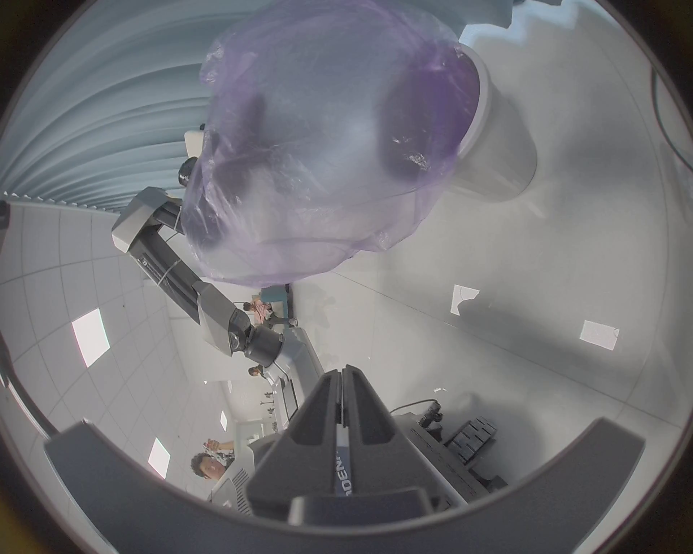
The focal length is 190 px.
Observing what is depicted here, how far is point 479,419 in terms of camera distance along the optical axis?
0.992 ft

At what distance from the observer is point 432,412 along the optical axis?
35.5cm
